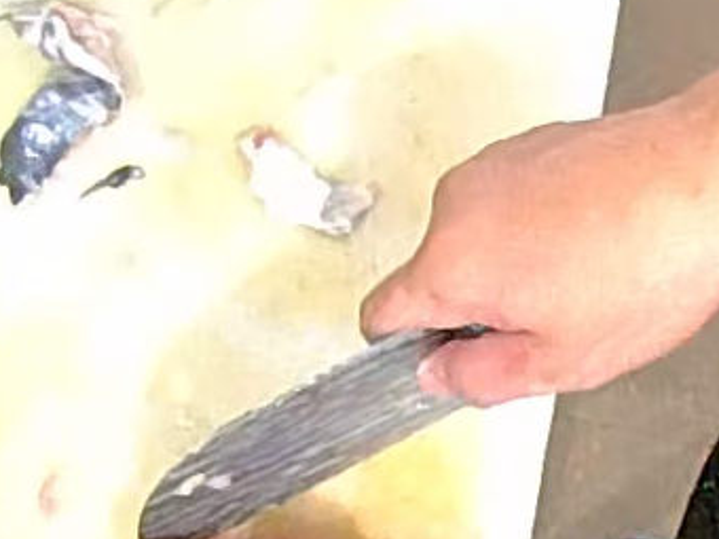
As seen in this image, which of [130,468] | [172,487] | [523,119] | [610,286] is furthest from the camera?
[523,119]

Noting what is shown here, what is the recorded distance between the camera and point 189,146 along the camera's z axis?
52.7 centimetres

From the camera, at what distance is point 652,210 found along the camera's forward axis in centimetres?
35.0

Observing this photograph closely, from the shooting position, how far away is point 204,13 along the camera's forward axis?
0.545 m

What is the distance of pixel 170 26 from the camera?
546mm

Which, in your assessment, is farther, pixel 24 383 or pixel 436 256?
pixel 24 383

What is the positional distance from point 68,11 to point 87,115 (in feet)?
0.171

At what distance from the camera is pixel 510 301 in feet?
1.185

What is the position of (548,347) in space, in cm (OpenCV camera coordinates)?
(5.7, 2.4, 36.6)

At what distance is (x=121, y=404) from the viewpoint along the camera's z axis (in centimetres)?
49.4

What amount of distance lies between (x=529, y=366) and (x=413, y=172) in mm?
167

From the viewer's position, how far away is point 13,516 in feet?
1.539

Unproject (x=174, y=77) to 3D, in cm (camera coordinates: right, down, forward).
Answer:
(-8.2, -8.5, 53.5)

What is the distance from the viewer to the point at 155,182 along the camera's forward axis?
0.523 m

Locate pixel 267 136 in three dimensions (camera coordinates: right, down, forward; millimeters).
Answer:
(-40, -58, 523)

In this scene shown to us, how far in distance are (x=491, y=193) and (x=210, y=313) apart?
0.585ft

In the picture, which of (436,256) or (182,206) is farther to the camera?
(182,206)

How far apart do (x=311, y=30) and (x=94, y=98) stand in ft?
0.328

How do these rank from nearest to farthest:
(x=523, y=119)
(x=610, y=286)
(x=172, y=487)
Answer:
1. (x=610, y=286)
2. (x=172, y=487)
3. (x=523, y=119)

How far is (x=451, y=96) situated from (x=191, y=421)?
18.2 centimetres

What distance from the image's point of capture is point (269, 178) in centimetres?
51.4

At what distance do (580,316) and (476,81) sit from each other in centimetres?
20.8

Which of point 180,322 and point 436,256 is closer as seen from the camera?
point 436,256
